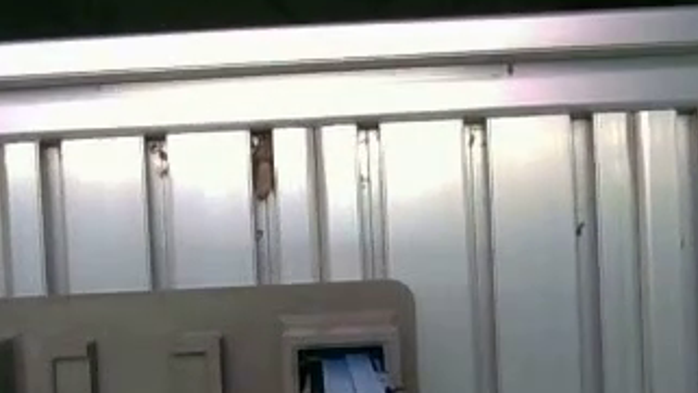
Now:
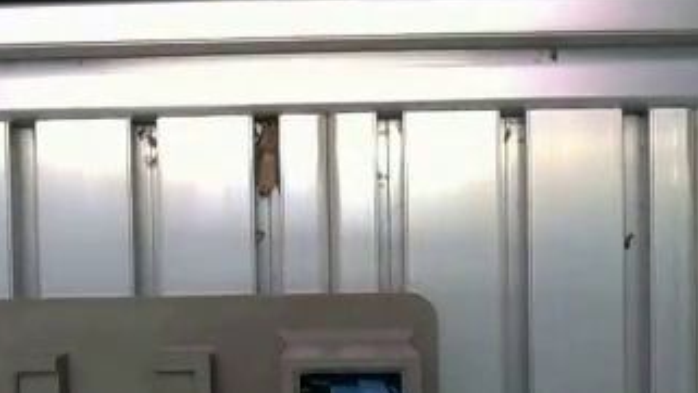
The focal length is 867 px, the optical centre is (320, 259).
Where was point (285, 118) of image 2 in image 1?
[278, 131]
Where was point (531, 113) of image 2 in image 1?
[491, 121]
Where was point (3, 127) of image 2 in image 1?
[33, 146]
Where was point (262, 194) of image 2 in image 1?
[260, 198]
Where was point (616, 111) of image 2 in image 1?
[564, 117]
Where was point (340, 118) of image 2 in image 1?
[325, 130]
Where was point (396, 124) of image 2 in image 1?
[375, 134]
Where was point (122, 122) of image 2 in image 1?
[136, 139]
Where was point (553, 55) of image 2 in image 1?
[509, 69]
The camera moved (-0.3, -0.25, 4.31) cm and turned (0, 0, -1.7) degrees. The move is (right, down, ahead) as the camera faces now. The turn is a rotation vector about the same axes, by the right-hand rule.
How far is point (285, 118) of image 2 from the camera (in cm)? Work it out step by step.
Match in image 1: (278, 131)
Lens distortion: small
With the camera's turn undone = (278, 131) rotated by (0, 0, 1.7) degrees = (282, 130)
Parallax in y = 130 − 118 = 12 px
Pixels from centre = 130 − 259 = -129 px
Depth = (focal length × move down − pixels from centre × move ahead) / parallax = (867 × (-0.25) − (-129) × 4.31) / 12 = (-216.75 − (-555.99)) / 12 = 339.24 / 12 = 28.3 cm
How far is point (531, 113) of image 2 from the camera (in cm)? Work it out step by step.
Match in image 1: (491, 121)
Lens distortion: small
With the camera's turn undone = (491, 121) rotated by (0, 0, 1.7) degrees = (495, 126)
Parallax in x = 495 − 531 = -36 px
Pixels from centre = 495 − 320 = 175 px
Depth = (focal length × move right − pixels from centre × move ahead) / parallax = (867 × (-0.3) − 175 × 4.31) / (-36) = (-260.1 − 754.25) / (-36) = -1014.35 / (-36) = 28.2 cm
